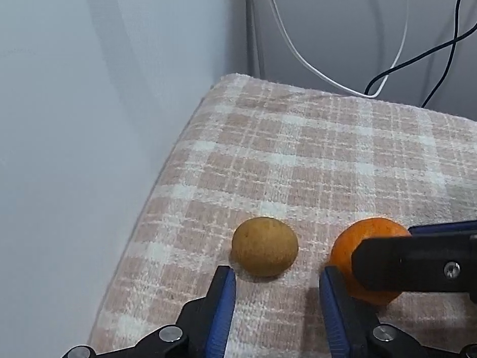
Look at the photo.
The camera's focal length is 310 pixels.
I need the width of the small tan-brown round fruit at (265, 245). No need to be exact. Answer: Approx. 3 cm.
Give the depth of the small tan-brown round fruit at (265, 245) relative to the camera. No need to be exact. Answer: Approx. 13 cm.
